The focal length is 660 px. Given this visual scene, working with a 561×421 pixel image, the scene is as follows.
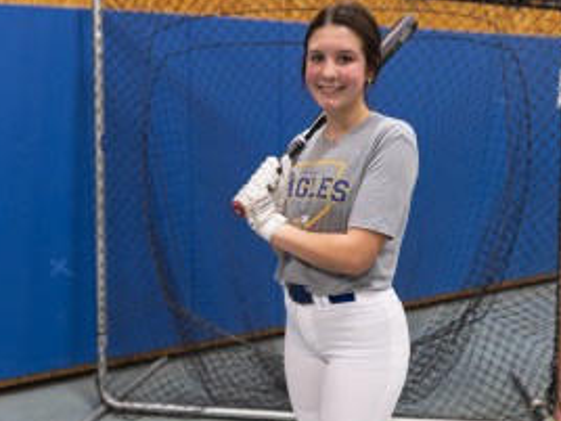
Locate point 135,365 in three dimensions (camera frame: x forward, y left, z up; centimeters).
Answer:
(378, 86, -91)

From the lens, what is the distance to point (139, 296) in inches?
144

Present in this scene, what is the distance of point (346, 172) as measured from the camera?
1575 millimetres

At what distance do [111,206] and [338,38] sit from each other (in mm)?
2302

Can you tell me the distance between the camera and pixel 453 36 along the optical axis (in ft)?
14.8

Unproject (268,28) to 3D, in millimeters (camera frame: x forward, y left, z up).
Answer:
(4003, 83, 1028)

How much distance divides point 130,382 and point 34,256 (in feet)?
2.83

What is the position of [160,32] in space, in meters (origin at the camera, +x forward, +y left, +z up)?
(3.61, 0.65, 0.92)

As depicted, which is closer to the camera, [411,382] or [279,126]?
[411,382]

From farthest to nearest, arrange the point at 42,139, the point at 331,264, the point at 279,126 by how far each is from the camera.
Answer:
1. the point at 279,126
2. the point at 42,139
3. the point at 331,264

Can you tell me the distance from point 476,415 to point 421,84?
2.22 meters

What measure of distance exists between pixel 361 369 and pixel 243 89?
267 centimetres

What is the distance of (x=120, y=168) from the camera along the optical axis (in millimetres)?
3563

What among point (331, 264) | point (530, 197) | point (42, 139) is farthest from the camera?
point (530, 197)

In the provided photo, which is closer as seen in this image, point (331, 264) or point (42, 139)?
point (331, 264)

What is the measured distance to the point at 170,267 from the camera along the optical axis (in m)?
3.73

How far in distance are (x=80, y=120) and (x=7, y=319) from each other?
1108mm

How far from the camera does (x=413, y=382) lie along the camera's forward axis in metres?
3.46

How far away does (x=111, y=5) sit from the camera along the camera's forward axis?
3.59 meters

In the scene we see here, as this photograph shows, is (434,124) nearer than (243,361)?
No

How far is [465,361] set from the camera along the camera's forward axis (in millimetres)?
3955

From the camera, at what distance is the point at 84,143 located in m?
3.49

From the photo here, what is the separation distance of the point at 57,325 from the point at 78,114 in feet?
3.71
